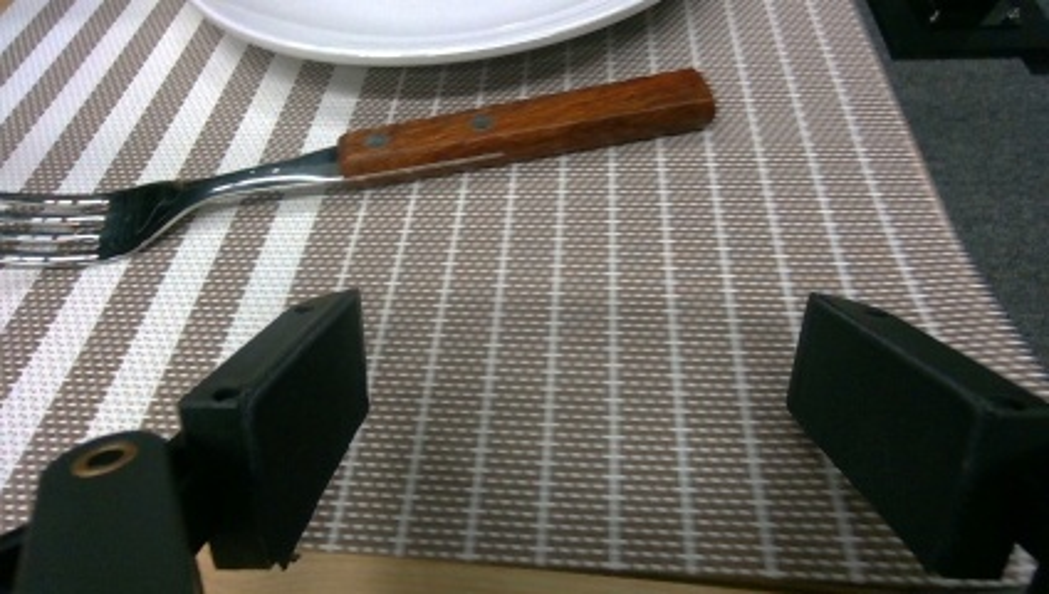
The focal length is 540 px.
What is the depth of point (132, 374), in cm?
11.9
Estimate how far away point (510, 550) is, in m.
0.10
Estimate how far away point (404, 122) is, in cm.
14.1
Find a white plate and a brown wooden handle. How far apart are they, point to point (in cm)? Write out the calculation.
White plate: at (347, 30), depth ≈ 15.8 cm
Brown wooden handle: at (634, 110), depth ≈ 13.8 cm
Difference in the image plane ≈ 8.6 cm
Depth difference = 15.8 - 13.8 = 2.0 cm
Straight-line distance = sqrt(difference in the image plane^2 + depth difference^2) = sqrt(8.6^2 + 2.0^2) = 8.8 cm
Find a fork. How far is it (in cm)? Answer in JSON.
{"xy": [63, 228], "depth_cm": 14.3}
